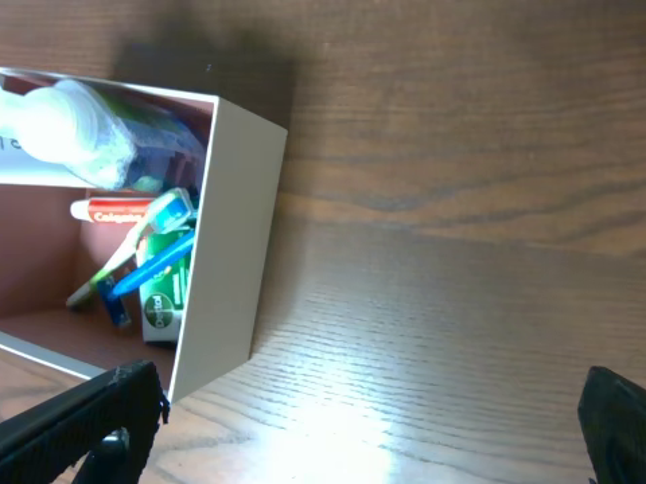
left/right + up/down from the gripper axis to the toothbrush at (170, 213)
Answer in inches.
5.5 left and 1.6 down
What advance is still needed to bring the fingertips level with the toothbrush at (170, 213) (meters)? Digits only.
0.217
